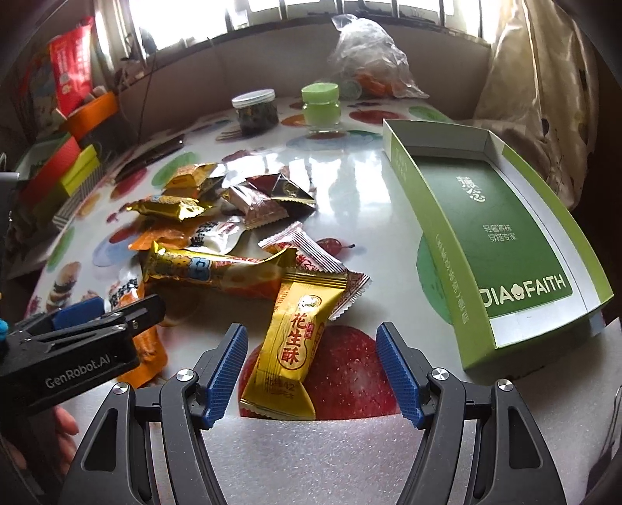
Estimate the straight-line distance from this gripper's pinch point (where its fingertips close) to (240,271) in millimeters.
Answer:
53

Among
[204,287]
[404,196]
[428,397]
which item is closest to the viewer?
[428,397]

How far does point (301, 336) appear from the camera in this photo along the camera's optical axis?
0.10 metres

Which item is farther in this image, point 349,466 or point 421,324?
point 421,324

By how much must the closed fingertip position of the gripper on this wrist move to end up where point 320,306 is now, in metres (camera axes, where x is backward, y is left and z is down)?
(0.017, -0.003, -0.017)

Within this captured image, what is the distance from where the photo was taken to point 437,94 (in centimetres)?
46.5

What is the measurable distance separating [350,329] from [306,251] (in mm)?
52

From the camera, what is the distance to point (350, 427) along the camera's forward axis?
9.0cm

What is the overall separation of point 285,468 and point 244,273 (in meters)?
0.11

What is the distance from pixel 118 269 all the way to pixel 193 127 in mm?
418

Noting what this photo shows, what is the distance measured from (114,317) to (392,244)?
175 mm

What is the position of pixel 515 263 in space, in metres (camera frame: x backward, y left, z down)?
(-0.130, -0.153, -0.001)

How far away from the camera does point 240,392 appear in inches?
4.37

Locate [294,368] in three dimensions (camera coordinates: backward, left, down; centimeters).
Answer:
(-10.0, 0.7, 4.6)

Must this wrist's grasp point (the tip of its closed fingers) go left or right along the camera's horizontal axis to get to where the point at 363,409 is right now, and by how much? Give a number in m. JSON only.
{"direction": "right", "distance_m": 0.025}

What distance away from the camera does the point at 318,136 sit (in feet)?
0.94

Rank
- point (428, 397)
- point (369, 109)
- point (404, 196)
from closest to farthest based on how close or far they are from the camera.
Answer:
1. point (428, 397)
2. point (404, 196)
3. point (369, 109)

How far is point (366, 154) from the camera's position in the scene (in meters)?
0.24

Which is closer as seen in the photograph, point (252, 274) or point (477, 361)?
point (477, 361)

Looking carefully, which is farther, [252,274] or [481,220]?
[481,220]

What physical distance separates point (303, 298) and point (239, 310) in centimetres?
4.9

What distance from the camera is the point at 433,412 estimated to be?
58 mm

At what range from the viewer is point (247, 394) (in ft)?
0.34

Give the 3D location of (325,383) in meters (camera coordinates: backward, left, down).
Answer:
(-0.110, -0.008, 0.060)

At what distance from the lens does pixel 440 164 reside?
211 mm

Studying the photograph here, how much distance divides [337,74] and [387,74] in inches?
4.22

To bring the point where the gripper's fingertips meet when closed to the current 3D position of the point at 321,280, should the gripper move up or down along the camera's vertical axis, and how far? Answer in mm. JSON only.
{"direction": "up", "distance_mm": 28}
